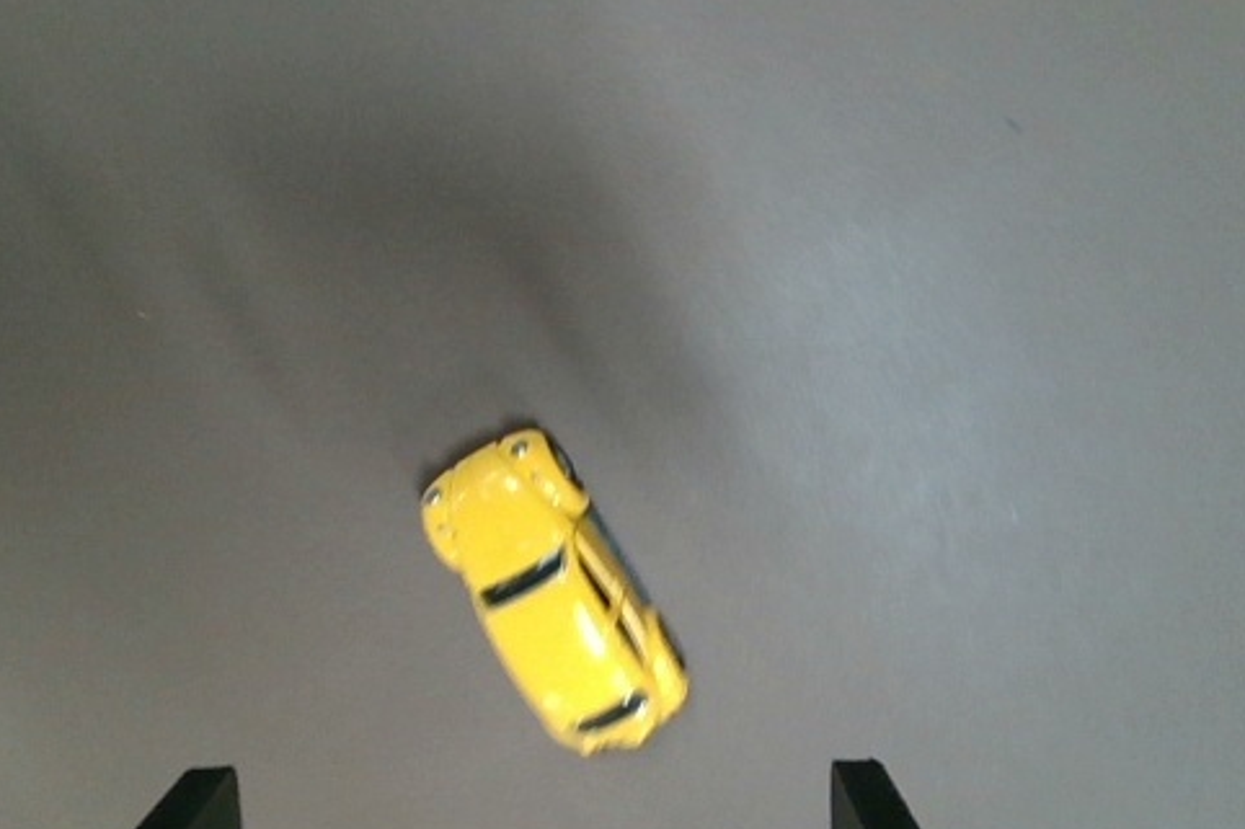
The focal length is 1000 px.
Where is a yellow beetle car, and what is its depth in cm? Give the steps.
Position in the image: (510, 522)
Edges: (470, 452), (639, 742)
Apparent span = √((639 − 470)² + (742 − 452)²) = 336 px
Real span ≈ 10.2 cm
Distance from the camera = focal length × real span ÷ apparent span = 1000 × 10.2 ÷ 336 = 30.4 cm
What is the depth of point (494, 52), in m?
0.291
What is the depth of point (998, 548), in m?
0.306
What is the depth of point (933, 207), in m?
0.290
